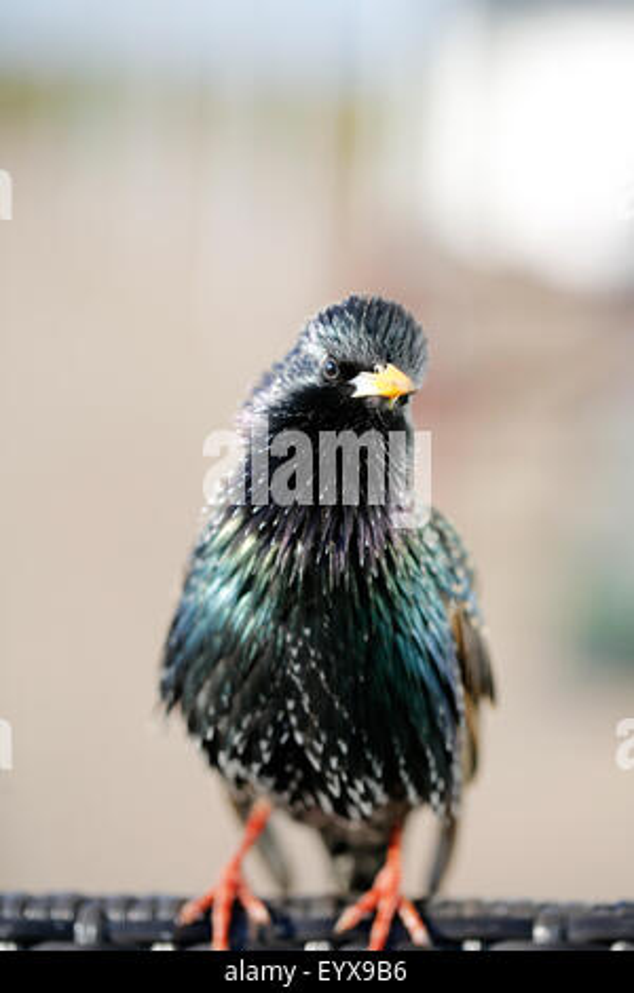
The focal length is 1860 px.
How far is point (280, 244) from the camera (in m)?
0.518
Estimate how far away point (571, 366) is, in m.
0.583
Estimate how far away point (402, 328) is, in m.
0.414
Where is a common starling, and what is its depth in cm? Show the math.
Location: (332, 626)
Opposite edges: (332, 309), (339, 924)
Span in pixels = √((339 - 332)² + (924 - 309)²) = 615 px
Physical span ≈ 15.5 cm
Depth = focal length · physical span / span in pixels = 1860 · 15.5 / 615 = 46.9 cm
